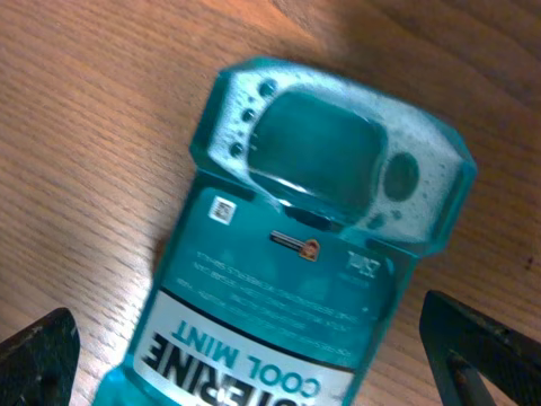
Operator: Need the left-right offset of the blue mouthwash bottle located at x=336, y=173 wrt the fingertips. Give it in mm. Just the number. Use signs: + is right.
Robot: +25
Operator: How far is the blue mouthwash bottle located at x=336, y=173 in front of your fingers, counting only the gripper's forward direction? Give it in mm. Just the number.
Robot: 16
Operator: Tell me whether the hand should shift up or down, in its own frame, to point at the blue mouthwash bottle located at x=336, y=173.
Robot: up
